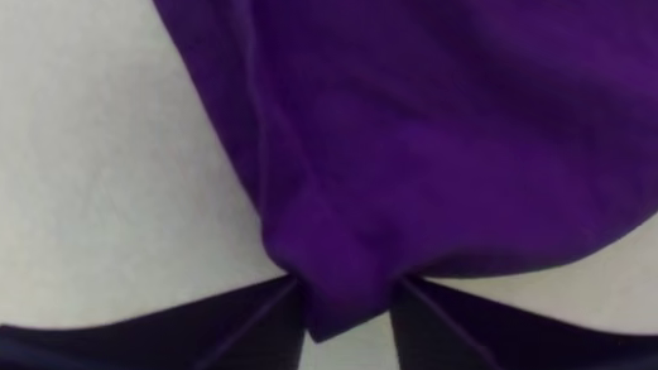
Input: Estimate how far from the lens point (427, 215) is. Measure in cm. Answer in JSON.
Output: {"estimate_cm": 11.1}
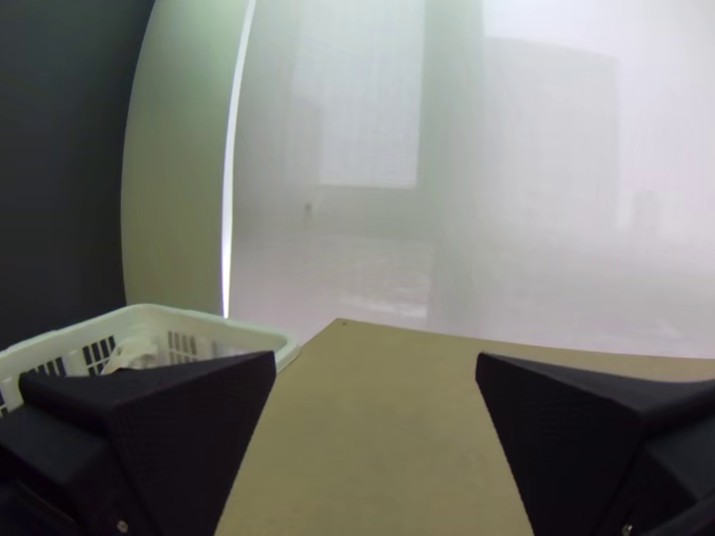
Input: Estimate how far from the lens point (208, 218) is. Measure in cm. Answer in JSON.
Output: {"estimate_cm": 84.7}
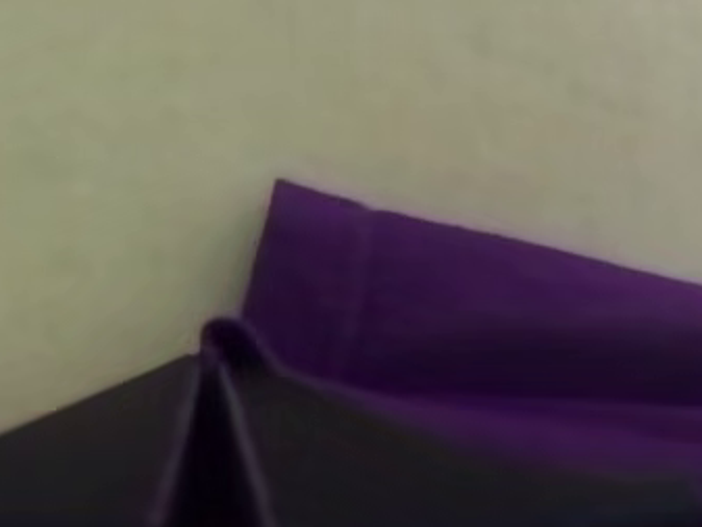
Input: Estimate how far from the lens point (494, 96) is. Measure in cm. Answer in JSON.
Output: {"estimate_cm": 17.4}
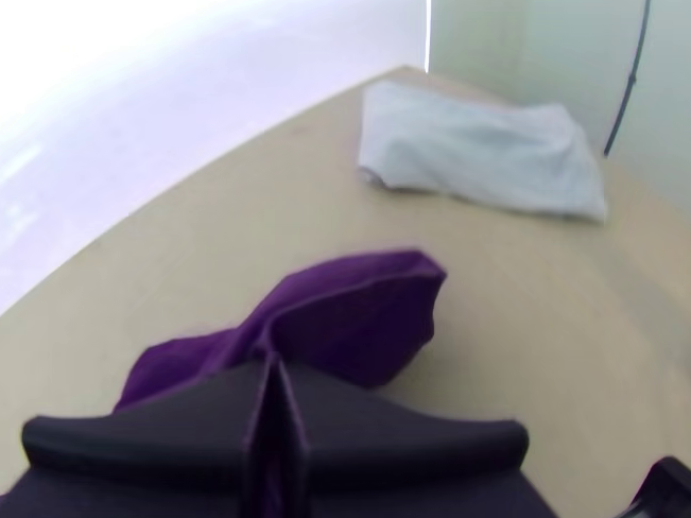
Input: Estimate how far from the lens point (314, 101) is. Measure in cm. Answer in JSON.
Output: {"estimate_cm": 68.0}
